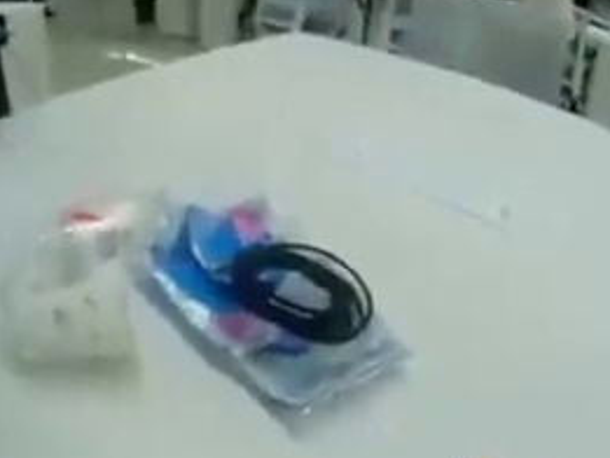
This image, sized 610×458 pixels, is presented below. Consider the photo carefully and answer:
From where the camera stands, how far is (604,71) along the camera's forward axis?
2464 mm

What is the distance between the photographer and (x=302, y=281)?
35.2 cm

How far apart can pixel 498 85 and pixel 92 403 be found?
3.937ft

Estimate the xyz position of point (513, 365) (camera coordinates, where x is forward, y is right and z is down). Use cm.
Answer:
(36.1, 17.0, 10.4)

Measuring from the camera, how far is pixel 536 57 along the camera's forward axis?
112.1cm

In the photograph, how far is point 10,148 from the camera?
595 mm

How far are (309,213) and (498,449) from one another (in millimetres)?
301

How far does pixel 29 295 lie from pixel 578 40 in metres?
3.039

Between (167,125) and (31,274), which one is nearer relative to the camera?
(31,274)

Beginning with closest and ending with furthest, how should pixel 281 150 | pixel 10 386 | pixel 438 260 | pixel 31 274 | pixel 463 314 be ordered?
1. pixel 10 386
2. pixel 31 274
3. pixel 463 314
4. pixel 438 260
5. pixel 281 150

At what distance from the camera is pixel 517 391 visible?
0.339 metres

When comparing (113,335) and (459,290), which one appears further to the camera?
(459,290)

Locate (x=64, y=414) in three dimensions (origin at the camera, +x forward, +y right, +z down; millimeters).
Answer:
(280, -154, 123)

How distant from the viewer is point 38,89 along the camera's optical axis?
195.4cm

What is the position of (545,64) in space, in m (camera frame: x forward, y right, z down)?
(1.114, 0.630, -0.417)

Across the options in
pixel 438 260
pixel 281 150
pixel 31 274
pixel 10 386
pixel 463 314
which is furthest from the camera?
pixel 281 150

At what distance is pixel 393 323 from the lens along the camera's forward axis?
1.281 ft

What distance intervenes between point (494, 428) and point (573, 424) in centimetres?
7.3

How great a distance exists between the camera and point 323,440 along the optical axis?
29.4 cm

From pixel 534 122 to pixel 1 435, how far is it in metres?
0.935

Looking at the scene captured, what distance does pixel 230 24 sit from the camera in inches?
140.55

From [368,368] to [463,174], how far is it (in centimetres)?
38.5

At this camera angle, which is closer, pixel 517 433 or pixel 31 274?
pixel 517 433
